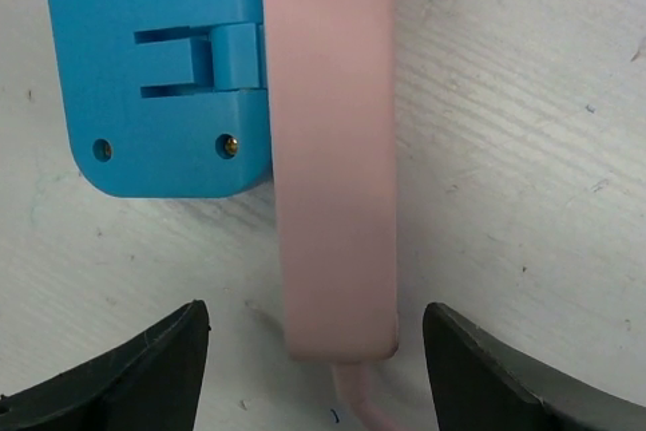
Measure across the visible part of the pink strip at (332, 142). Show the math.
Actual size ≈ 2.7 cm
Edges: (273, 143), (395, 142)
Apparent size = √((395 - 273)² + (143 - 142)²) = 122 px
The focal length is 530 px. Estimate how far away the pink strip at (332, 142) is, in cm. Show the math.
Distance = focal length · actual size / apparent size = 530 · 2.7 / 122 = 11.7 cm
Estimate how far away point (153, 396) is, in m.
0.102
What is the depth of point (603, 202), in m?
0.150
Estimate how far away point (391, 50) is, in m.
0.111
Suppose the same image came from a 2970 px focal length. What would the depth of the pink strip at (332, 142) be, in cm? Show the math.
Distance = focal length · actual size / apparent size = 2970 · 2.7 / 122 = 65.7 cm
